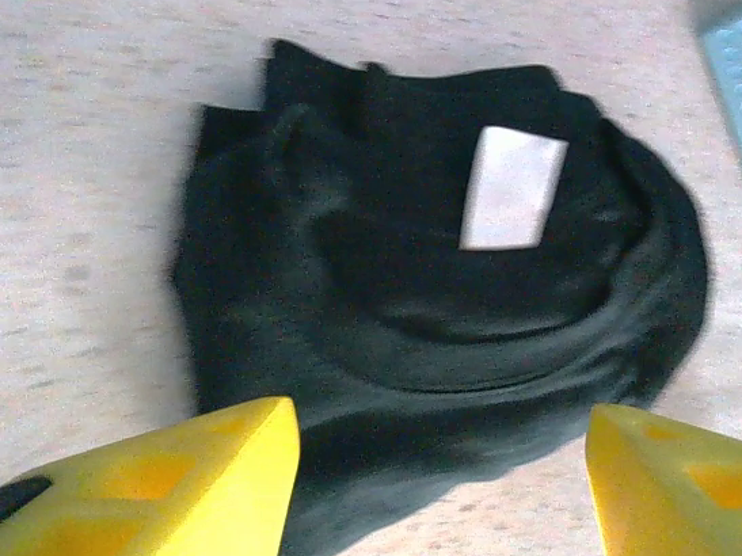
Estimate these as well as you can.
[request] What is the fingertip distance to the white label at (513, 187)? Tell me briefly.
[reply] About 4.9 inches straight-line.
